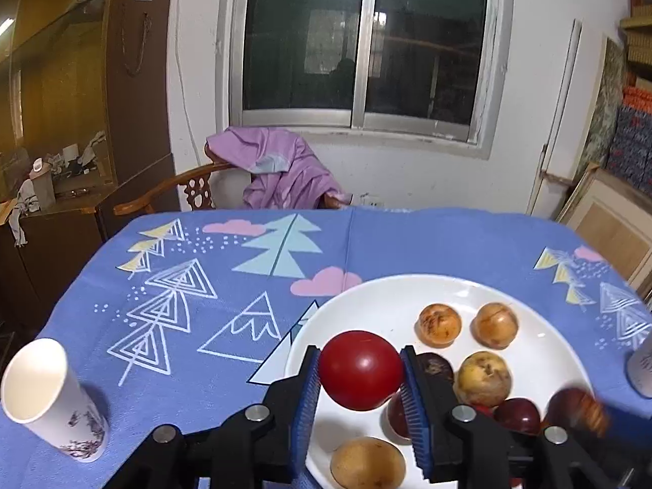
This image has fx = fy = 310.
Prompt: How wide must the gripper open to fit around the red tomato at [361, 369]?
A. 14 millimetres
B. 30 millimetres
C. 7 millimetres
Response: B.

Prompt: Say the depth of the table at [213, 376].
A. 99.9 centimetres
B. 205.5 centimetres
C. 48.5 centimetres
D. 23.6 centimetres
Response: D.

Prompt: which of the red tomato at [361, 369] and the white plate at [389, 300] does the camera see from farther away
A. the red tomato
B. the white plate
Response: B.

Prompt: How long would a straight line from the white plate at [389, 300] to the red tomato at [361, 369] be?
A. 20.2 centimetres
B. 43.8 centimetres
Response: A.

